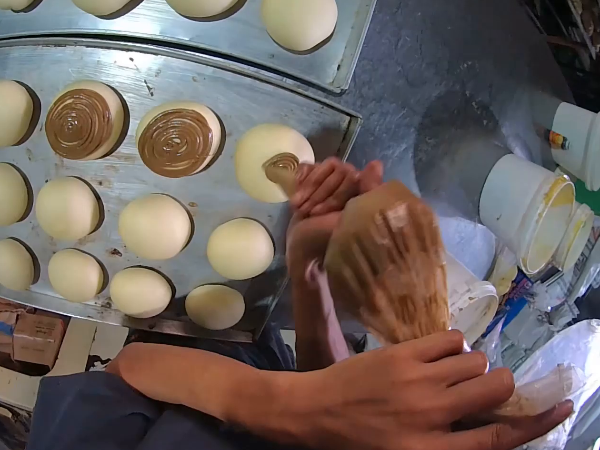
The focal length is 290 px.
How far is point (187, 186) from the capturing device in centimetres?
36.9

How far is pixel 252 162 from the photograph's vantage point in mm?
342

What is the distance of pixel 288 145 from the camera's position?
0.33 metres

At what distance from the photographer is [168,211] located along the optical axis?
1.146 feet

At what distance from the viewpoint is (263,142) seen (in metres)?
0.34

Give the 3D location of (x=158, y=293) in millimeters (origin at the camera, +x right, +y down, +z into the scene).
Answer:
(-213, 103, 399)

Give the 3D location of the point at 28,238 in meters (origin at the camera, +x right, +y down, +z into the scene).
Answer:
(-0.413, 0.011, 0.305)

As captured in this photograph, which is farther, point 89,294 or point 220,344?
point 220,344

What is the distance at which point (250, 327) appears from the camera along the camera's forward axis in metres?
0.54

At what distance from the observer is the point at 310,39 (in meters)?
0.30

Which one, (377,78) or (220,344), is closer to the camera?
(377,78)

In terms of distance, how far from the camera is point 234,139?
1.175 feet

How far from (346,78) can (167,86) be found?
8.66 inches

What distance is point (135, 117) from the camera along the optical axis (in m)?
0.30

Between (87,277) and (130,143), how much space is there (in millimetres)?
218

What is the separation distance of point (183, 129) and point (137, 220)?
136 millimetres

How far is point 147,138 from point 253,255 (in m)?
0.21

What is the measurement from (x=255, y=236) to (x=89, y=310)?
1.087ft

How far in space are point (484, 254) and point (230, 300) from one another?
0.64 m

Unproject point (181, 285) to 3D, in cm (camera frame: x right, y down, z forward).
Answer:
(-19.5, 9.9, 44.8)
